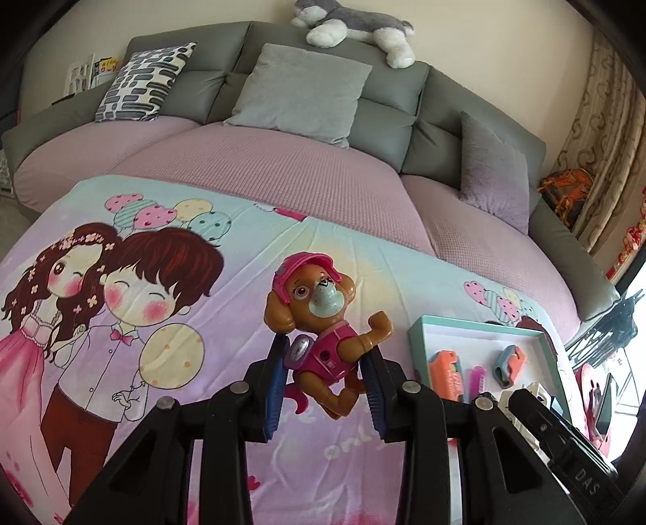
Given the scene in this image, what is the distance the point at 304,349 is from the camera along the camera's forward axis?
10.5 cm

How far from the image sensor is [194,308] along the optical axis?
0.217m

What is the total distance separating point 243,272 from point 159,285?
95 millimetres

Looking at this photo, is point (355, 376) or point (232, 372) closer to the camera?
point (355, 376)

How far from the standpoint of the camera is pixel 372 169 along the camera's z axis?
65.3 centimetres

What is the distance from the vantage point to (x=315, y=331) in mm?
113

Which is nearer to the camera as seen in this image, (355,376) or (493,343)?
(355,376)

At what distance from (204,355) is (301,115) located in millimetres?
725

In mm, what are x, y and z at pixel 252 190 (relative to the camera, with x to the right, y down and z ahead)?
(-123, -157, 409)

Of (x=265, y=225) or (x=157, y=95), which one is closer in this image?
(x=265, y=225)

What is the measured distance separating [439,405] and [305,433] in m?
0.144

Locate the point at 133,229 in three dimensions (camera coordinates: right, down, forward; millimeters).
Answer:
(-247, -64, 250)

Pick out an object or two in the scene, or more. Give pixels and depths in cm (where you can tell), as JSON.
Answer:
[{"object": "printed blanket", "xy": [120, 323], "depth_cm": 17.9}, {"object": "plush husky", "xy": [355, 32]}, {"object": "tray", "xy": [471, 326], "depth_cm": 27.1}]

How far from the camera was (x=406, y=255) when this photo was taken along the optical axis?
1.257 ft

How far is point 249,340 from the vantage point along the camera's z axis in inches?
8.48

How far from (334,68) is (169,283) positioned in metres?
0.851

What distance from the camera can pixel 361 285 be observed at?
0.302 meters

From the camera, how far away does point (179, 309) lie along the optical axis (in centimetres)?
20.9
